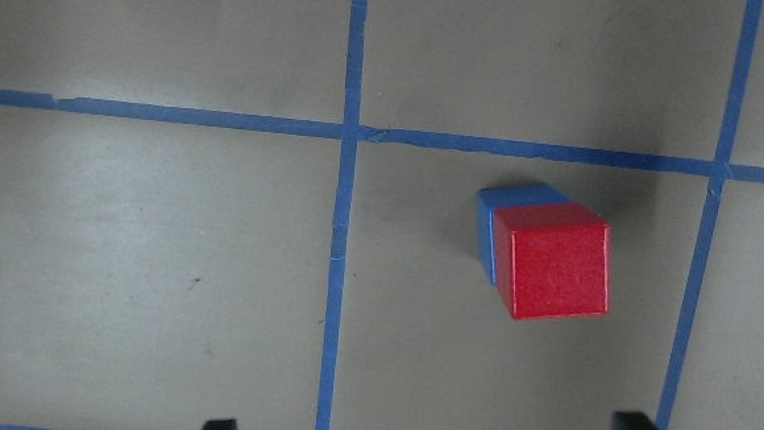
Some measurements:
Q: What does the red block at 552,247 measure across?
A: 0.059 meters
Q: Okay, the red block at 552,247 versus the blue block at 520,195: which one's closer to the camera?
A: The red block
